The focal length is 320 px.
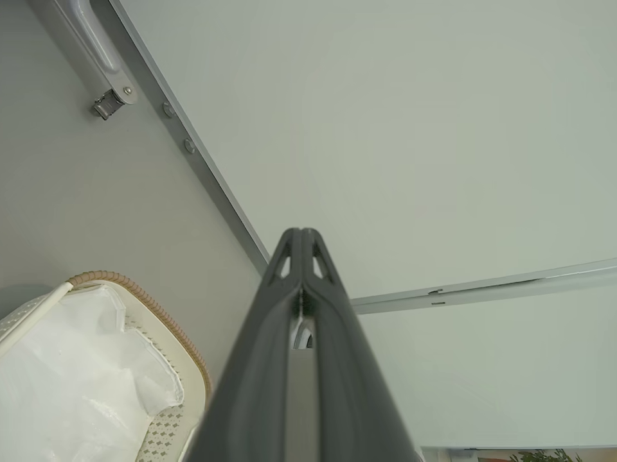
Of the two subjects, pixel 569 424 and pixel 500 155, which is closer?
pixel 500 155

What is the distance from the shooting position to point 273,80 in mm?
596

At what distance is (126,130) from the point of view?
607mm

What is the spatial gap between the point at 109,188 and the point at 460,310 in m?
0.919

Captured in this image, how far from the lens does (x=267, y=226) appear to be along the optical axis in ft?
2.707

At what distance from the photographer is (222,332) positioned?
75.4 cm

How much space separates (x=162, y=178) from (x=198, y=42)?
0.288m

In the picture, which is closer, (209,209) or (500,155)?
(500,155)

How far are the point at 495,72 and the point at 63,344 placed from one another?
2.526ft

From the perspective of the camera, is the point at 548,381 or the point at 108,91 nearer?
the point at 108,91

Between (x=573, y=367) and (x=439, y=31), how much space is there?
3.494ft

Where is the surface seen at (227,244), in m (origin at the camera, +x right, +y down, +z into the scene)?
(-0.218, 0.036, 0.845)

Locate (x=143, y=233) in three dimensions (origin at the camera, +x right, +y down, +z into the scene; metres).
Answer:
(-0.323, 0.004, 0.598)

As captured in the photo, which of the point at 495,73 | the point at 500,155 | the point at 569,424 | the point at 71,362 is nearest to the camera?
the point at 71,362

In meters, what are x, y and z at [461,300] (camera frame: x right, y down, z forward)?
(0.420, 0.191, 0.887)

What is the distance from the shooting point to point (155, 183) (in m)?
0.651

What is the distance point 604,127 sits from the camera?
0.554m

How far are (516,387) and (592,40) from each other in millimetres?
1067

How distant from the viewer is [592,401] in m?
1.074

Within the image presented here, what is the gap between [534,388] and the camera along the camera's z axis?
107.5 cm

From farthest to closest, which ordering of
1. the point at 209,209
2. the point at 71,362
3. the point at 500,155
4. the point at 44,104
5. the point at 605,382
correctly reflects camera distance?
the point at 605,382, the point at 209,209, the point at 500,155, the point at 44,104, the point at 71,362

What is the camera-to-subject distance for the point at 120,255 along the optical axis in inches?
21.42

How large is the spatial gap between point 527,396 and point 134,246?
1327mm
